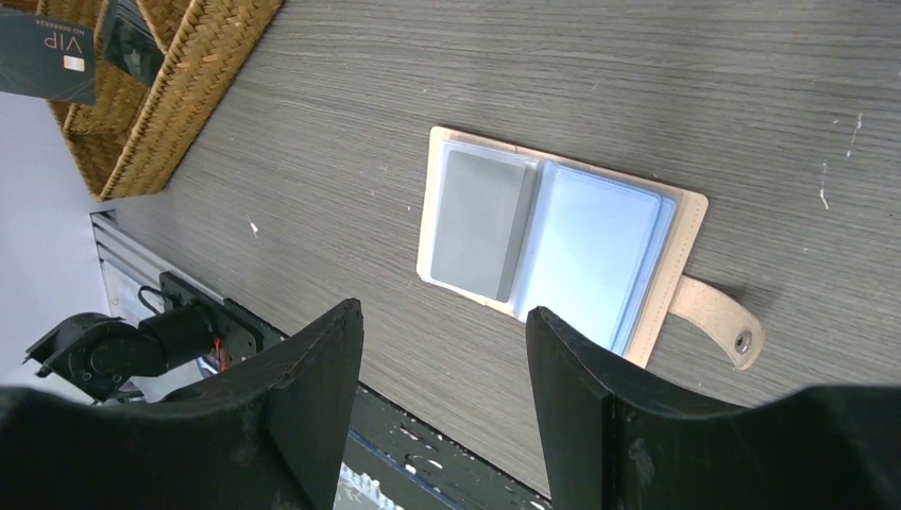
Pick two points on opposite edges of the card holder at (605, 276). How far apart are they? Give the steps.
Actual span: about 17.7 cm
Edges: (423, 214), (721, 293)
Apparent span = sqrt((721 - 423)^2 + (293 - 214)^2) = 308 px
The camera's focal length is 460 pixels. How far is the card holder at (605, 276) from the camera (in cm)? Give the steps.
Depth = focal length * actual span / apparent span = 460 * 17.7 / 308 = 26.4 cm
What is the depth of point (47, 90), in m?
0.33
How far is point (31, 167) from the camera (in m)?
0.59
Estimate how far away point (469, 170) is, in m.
0.27
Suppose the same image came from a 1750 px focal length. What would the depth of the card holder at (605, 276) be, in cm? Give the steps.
Depth = focal length * actual span / apparent span = 1750 * 17.7 / 308 = 100.6 cm
